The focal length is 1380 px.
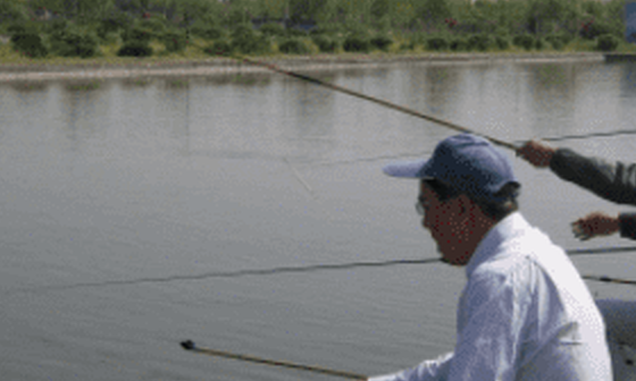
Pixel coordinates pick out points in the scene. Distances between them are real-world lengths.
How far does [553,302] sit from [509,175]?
0.35 metres

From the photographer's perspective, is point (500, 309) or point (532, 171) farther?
point (532, 171)

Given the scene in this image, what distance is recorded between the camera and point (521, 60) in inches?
2464

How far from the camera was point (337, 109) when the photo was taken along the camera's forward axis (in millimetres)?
30571

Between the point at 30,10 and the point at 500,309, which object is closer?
the point at 500,309

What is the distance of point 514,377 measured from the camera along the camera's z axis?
10.4ft

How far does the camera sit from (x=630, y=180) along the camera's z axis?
16.0 ft

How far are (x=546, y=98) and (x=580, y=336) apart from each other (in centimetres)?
3316

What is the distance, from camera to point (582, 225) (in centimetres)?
570

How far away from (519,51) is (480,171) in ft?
222

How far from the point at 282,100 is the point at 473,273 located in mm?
29853

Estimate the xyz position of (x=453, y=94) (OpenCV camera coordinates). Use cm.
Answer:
(365, -261, 3694)

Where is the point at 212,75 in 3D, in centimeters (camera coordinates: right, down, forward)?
(-321, -351, 4234)

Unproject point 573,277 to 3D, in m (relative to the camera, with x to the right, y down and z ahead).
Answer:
(0.60, 0.21, 3.23)

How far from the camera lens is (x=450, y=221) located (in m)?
3.37

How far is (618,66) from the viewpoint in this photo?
194 feet

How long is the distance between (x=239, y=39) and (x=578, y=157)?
4909cm

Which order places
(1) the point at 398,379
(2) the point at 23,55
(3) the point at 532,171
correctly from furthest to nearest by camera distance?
1. (2) the point at 23,55
2. (3) the point at 532,171
3. (1) the point at 398,379

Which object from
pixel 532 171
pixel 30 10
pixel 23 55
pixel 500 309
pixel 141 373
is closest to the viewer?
pixel 500 309

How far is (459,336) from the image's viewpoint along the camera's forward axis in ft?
10.4

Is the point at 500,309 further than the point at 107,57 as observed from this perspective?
No

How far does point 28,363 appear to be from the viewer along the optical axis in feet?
28.9

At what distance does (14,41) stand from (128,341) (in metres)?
38.0
